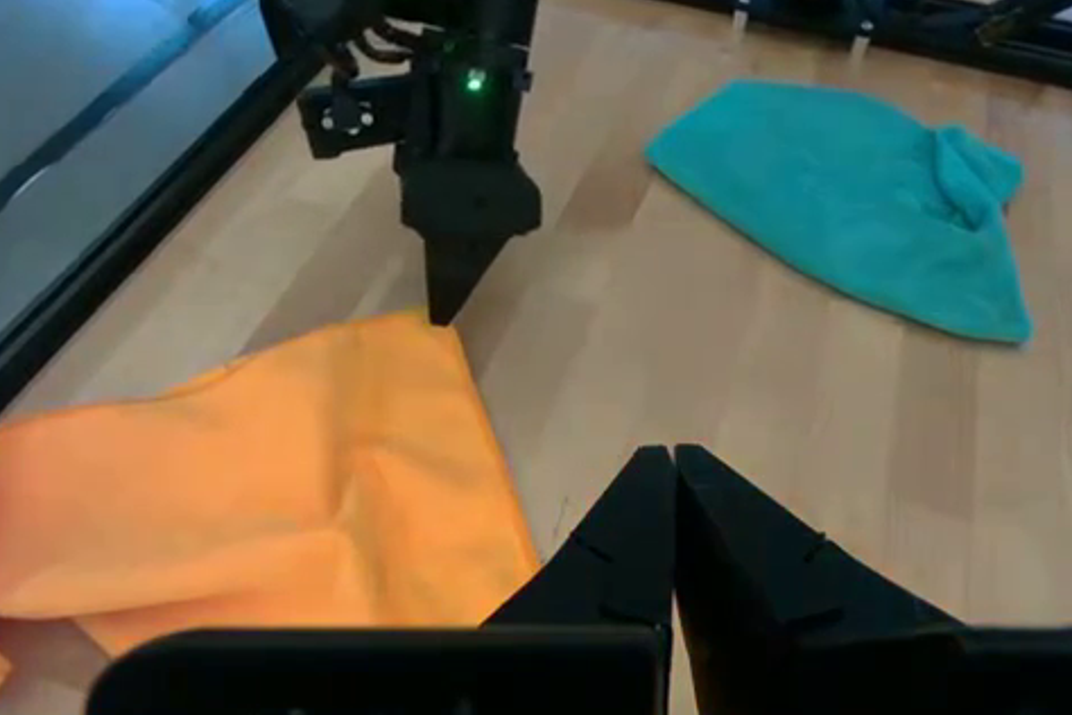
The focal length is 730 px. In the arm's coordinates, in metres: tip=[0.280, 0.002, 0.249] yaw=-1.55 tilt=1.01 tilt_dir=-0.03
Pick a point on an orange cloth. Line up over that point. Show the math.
Orange cloth: at (286, 498)
Spot straight below the gripper: below the picture
Gap right in the picture ≈ -0.145 m
Gap up in the picture ≈ 0.117 m
Picture right, in the arm's axes = (cos(yaw), sin(yaw)) = (cos(-1.55), sin(-1.55)) = (0.021, -1.000)
Picture up, in the arm's axes = (-sin(yaw), cos(yaw)) = (1.000, 0.021)
Move = gap right * picture right + gap up * picture up = -0.145 * (0.021, -1.000) + 0.117 * (1.000, 0.021) = (0.114, 0.147) m
New position = tip + move = (0.280, 0.002) + (0.114, 0.147) = (0.394, 0.149) m
Distance to move = sqrt(0.114^2 + 0.147^2) = 0.186 m
Lined up to begin with (within 0.02 m)? 0.186 >= 0.02, so no
